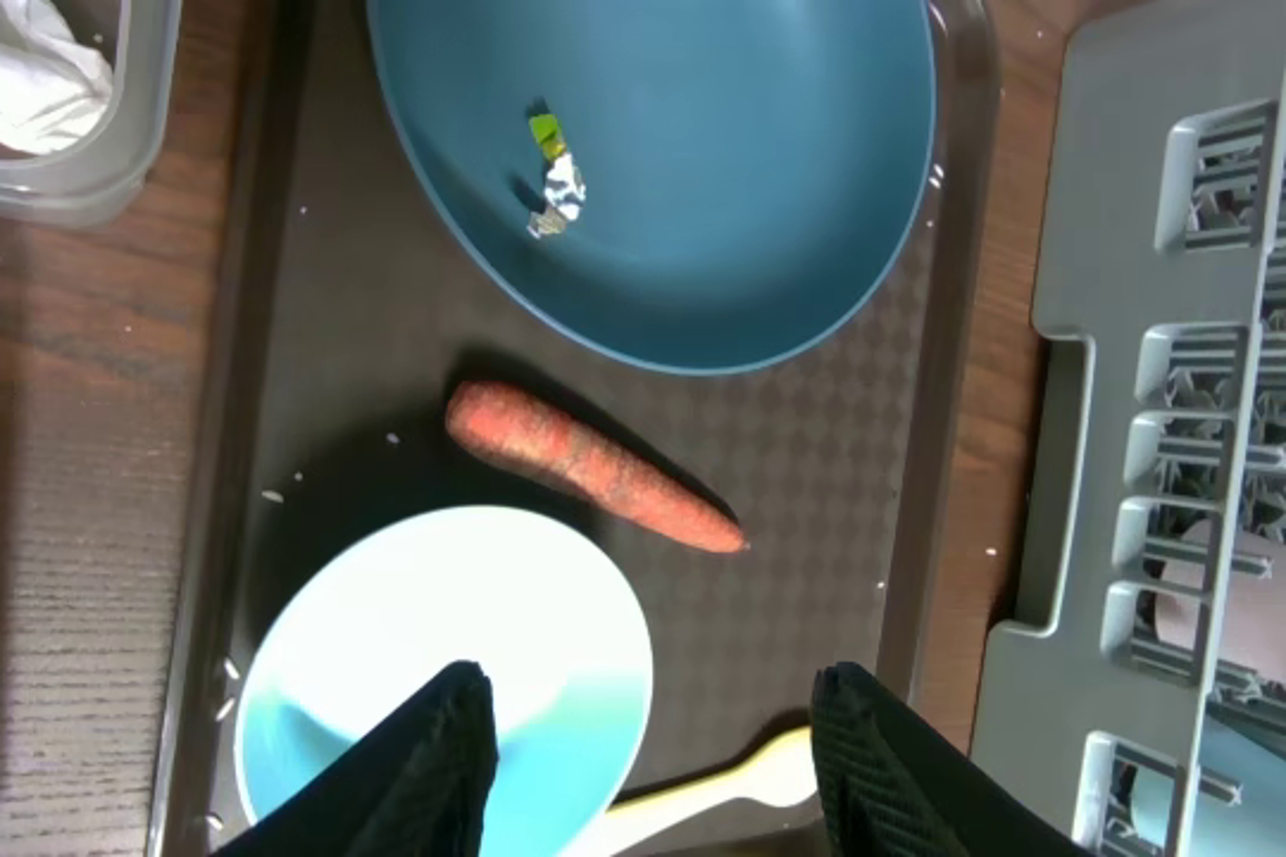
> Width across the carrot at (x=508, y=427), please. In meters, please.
Roughly 0.02 meters.
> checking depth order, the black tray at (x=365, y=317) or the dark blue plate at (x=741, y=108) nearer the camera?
The black tray.
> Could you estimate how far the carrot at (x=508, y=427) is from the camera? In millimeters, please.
Roughly 244 millimeters.
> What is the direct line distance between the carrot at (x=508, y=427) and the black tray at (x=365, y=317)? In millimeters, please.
Roughly 57 millimeters.
